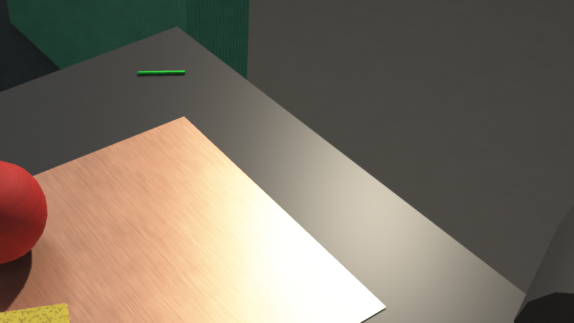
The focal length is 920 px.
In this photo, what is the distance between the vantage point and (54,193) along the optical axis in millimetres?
801

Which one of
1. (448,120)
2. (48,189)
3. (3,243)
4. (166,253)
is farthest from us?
(448,120)

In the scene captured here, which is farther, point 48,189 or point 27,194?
point 48,189

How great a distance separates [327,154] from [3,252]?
311 mm

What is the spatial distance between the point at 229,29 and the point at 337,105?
543 millimetres

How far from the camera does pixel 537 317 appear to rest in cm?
53.6

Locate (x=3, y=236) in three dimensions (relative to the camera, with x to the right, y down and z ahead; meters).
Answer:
(-0.213, 0.056, 0.692)

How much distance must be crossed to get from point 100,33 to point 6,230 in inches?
58.98

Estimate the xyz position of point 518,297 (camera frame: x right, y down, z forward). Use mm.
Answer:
(186, 109, 741)

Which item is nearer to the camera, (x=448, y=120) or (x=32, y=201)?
(x=32, y=201)

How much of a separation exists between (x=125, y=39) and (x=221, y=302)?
1.412 metres

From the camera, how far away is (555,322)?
53.1 centimetres

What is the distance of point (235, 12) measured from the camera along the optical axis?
6.176ft

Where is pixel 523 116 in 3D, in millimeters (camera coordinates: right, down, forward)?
(607, -114, 2370)

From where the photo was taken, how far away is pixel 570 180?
2.188 meters

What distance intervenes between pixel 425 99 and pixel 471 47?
12.07 inches

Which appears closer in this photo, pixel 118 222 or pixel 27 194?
pixel 27 194

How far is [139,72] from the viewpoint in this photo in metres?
0.943

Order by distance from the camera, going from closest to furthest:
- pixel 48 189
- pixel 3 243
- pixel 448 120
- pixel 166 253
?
1. pixel 3 243
2. pixel 166 253
3. pixel 48 189
4. pixel 448 120

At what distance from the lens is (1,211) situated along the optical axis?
689mm

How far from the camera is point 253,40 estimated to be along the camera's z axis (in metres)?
2.573

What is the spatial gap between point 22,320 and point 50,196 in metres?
0.162

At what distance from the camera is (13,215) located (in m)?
0.693
